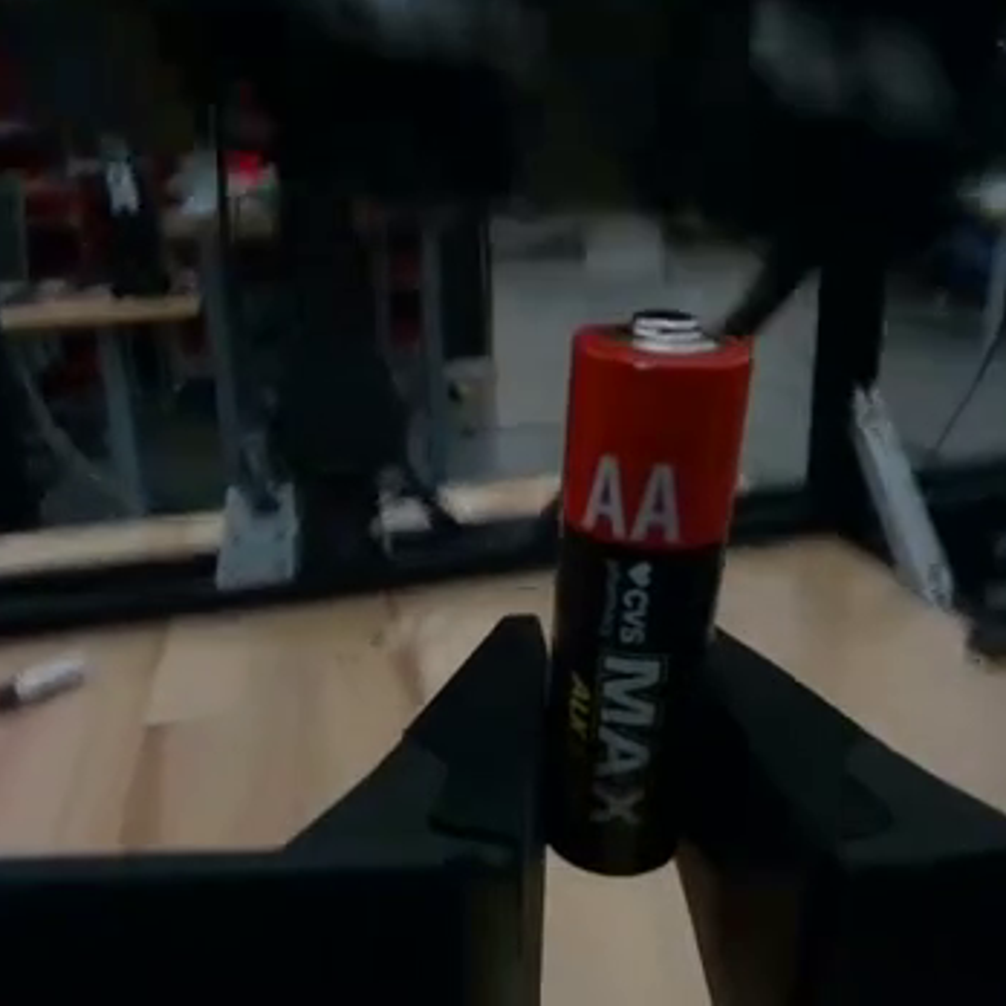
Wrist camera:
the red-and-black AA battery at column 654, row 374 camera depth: 7.4 cm
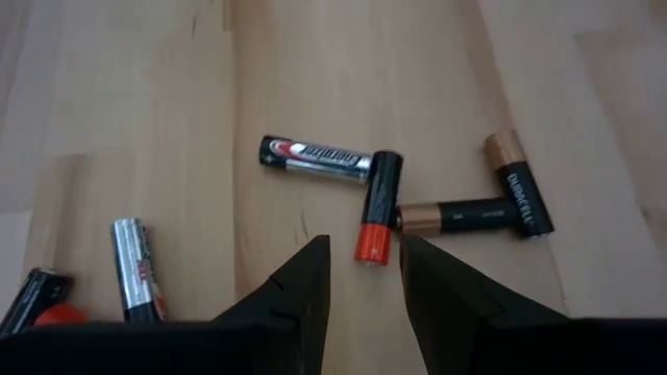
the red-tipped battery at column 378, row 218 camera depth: 14.1 cm
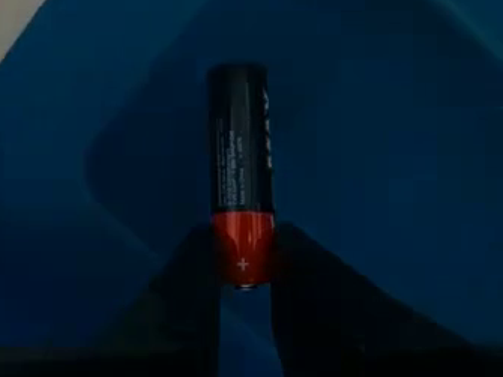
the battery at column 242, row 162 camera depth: 10.4 cm
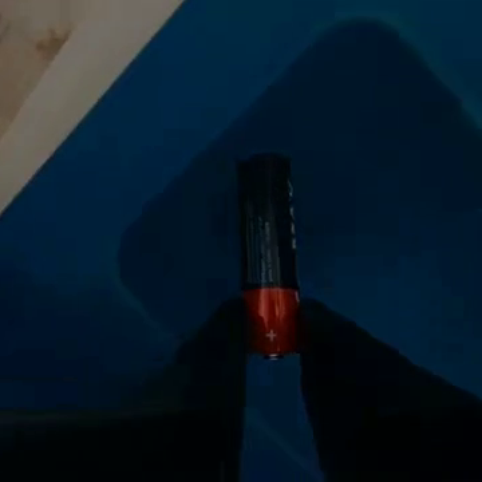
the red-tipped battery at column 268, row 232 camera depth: 10.4 cm
